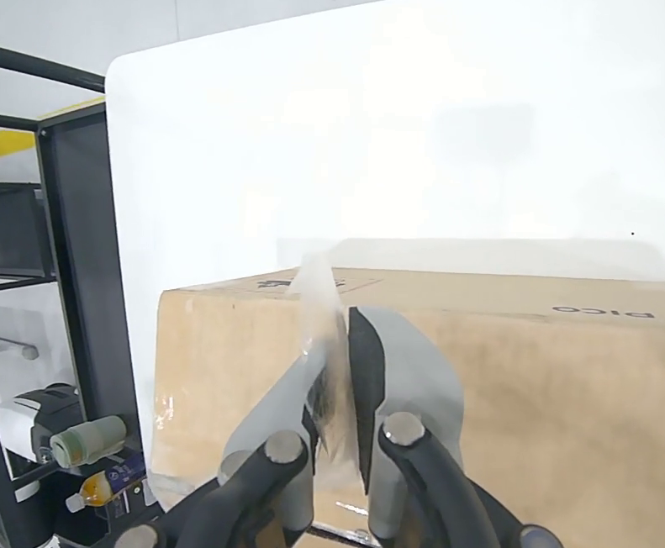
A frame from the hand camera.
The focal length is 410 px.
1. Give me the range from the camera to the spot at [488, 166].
Approx. 314mm
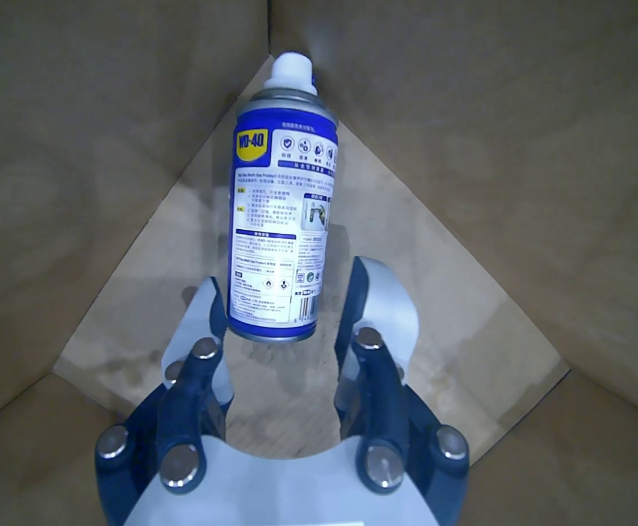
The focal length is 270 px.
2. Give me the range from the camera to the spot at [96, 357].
Approx. 162mm
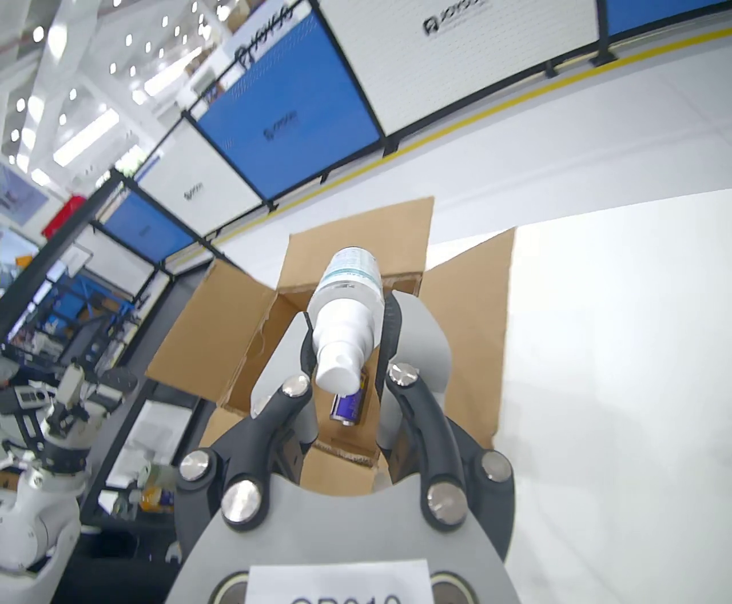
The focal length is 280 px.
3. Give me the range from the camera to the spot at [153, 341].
Approx. 791mm
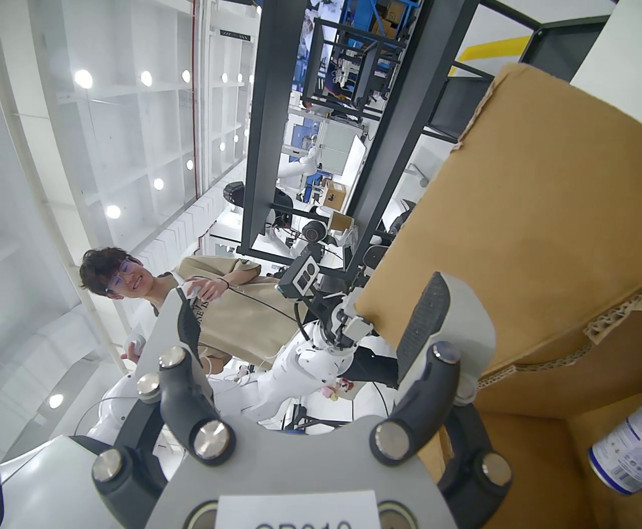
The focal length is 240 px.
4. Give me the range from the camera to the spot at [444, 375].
Approx. 66mm
